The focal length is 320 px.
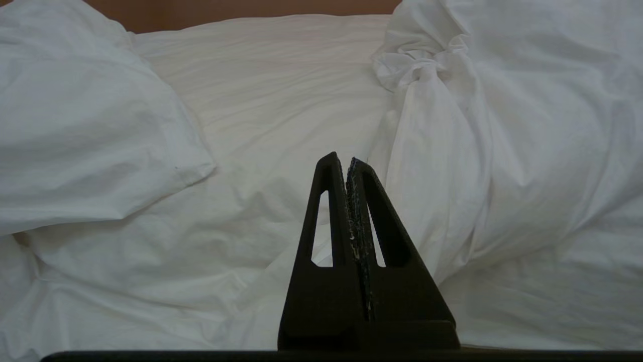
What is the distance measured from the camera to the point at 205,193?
1.336ft

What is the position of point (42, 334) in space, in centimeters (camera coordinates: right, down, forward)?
(-35.6, 19.0, 41.2)

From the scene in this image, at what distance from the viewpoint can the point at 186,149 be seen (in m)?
0.429

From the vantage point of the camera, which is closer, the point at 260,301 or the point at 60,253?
the point at 260,301

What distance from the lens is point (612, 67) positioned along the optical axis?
36.2cm

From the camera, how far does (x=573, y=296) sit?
1.335ft

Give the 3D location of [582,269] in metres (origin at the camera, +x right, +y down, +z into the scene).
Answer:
(0.311, 0.102, 0.386)

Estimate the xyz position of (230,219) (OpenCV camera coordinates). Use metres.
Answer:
(-0.113, 0.044, 0.400)

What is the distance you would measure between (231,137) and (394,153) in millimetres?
235

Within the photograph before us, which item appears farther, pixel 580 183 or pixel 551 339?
pixel 551 339

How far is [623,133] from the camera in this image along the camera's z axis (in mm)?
342

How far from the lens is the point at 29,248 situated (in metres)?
0.451

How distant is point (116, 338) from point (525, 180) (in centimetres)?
49.6

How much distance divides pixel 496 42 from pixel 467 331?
1.322 ft

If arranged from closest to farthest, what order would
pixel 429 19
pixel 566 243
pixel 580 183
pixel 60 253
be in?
pixel 580 183
pixel 566 243
pixel 60 253
pixel 429 19

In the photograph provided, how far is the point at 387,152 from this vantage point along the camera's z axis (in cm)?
34.2

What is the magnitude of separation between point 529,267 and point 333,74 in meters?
0.478

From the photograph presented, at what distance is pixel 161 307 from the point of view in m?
0.412

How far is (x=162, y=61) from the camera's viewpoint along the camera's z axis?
77.7 cm

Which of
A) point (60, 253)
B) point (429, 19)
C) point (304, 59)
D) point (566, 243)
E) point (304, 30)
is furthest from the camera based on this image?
point (304, 30)

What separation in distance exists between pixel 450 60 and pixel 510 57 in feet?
0.239

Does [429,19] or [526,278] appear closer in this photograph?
[526,278]

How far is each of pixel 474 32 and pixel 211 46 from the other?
0.756 m
